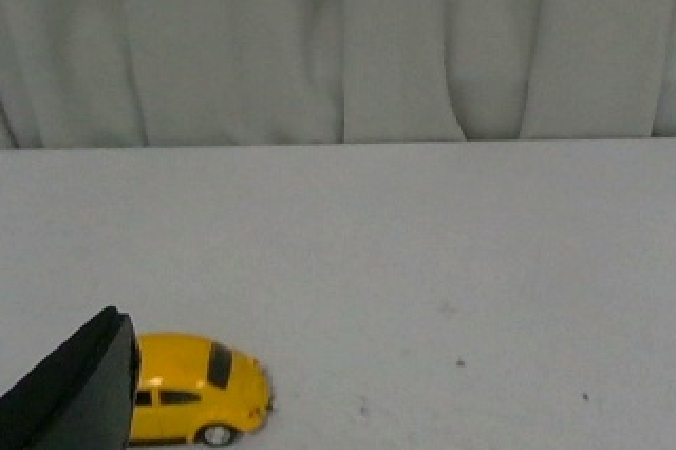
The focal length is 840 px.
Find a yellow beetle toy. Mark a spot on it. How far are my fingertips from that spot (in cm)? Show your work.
Where the fingertips would meet: pixel (436, 313), depth ≈ 10.0 cm
Yellow beetle toy: pixel (199, 389), depth ≈ 35.1 cm
Forward = object depth − fingertip depth = 35.1 − 10.0 = 25.1 cm
Right of the fingertips ≈ -7.9 cm
Down from the fingertips ≈ 8.8 cm
Distance = √(forward² + right² + down²) = √(25.1² + (-7.9)² + 8.8²) = 27.7 cm
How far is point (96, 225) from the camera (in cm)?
56.4
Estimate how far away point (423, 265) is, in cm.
52.4
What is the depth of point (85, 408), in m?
0.086
